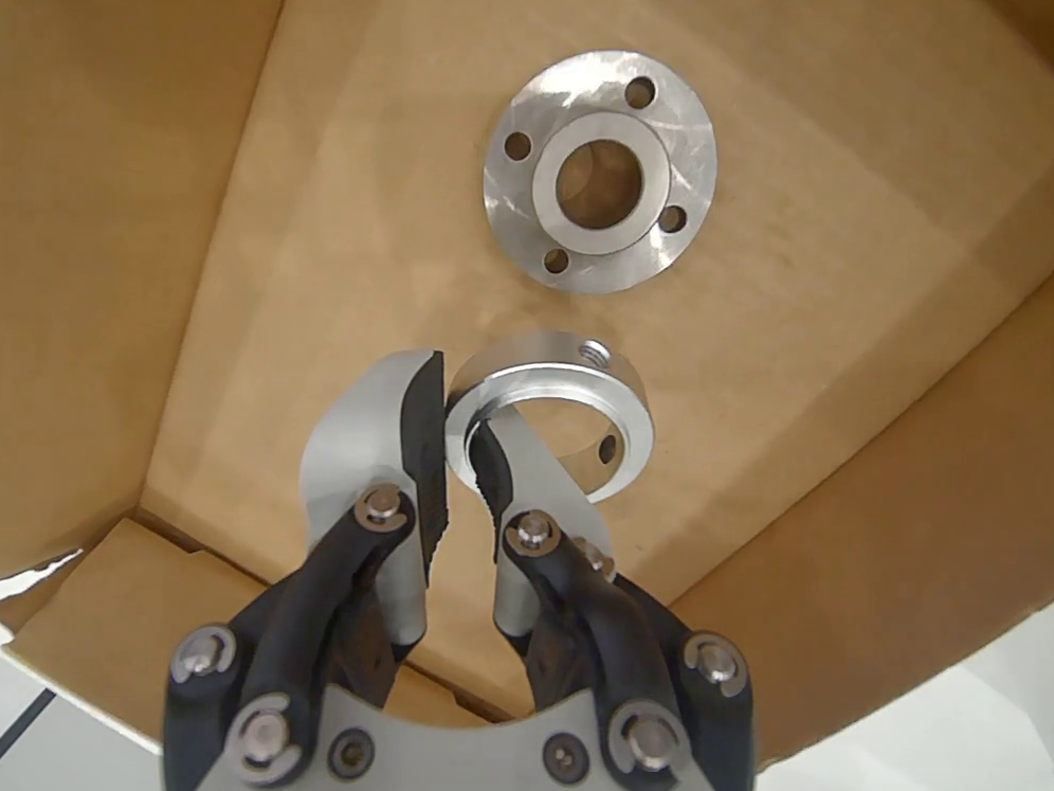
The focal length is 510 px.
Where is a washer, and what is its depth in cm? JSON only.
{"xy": [618, 97], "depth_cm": 11.3}
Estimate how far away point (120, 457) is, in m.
0.19
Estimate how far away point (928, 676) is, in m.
0.10
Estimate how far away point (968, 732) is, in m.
0.18
